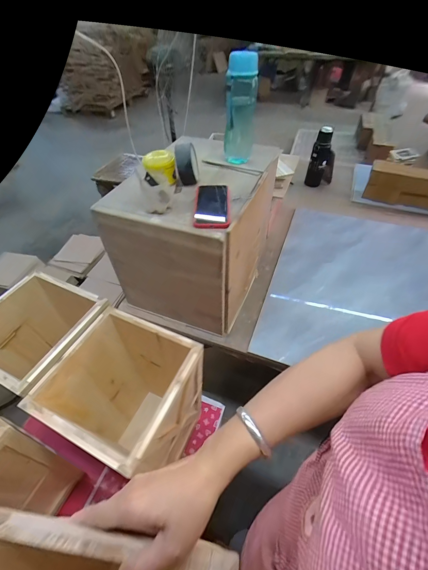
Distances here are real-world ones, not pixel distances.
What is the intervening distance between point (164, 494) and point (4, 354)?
2.177 ft

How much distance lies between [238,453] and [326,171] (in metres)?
1.34

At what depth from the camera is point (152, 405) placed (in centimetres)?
86.9

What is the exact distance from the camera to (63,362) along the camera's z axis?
1.798 feet

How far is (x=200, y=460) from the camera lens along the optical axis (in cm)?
27.7

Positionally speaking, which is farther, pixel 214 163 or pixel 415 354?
pixel 214 163

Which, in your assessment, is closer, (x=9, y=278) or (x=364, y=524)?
(x=364, y=524)

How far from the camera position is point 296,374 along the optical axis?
1.046 ft

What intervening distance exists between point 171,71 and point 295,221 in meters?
1.16

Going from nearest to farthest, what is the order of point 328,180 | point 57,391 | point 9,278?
point 57,391
point 9,278
point 328,180

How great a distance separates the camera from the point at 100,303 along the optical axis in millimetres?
647

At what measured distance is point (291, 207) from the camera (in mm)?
1256

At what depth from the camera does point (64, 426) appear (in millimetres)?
466

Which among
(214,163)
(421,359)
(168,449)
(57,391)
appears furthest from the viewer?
(214,163)

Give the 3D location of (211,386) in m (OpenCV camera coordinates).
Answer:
(-0.016, 0.577, 1.504)

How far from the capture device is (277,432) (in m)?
0.29

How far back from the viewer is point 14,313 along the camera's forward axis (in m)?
0.71

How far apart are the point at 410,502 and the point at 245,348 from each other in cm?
62.2

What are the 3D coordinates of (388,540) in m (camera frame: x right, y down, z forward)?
(0.106, 0.155, 0.161)

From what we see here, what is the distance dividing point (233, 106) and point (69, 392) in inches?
29.49

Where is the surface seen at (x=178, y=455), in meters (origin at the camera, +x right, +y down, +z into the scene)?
(-0.098, 0.469, 0.729)

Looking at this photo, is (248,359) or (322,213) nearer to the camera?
(248,359)

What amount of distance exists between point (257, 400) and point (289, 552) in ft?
0.76
